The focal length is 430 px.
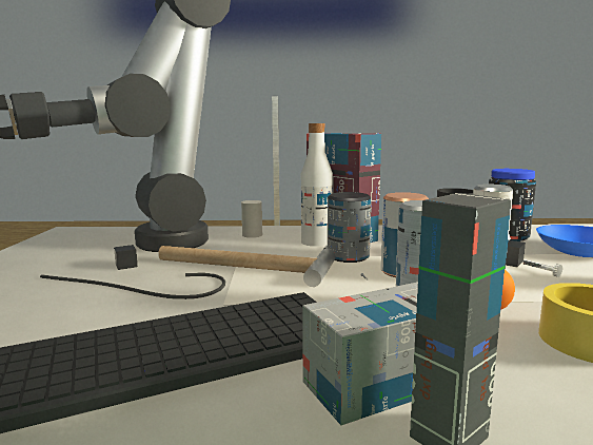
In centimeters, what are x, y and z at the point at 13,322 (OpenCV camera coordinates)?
(-34.5, 12.1, 51.6)

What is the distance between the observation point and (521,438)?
33.0cm

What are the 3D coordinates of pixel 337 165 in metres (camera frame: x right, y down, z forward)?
(0.080, -0.112, 0.847)

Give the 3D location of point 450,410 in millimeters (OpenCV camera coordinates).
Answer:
(104, 127, 298)

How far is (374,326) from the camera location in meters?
0.340

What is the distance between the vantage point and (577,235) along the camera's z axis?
2.736 feet

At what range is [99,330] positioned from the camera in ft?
1.501

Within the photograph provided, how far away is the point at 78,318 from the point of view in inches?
20.65

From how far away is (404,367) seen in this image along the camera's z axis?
0.359 meters

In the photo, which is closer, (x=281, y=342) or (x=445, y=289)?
(x=445, y=289)

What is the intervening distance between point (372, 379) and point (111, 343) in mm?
263

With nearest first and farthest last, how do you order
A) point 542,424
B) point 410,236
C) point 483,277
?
point 483,277
point 542,424
point 410,236

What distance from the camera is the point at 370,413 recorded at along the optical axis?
1.154 ft

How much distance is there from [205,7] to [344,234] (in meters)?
0.469

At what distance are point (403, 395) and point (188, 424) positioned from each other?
0.581 feet

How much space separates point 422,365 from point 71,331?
1.296 ft

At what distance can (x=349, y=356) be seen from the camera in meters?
0.330

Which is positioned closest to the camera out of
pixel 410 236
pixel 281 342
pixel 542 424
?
pixel 542 424

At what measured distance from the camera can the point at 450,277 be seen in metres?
0.282

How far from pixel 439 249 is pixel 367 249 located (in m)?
0.455

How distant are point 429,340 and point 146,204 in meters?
0.611

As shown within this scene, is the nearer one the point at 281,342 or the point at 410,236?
the point at 281,342
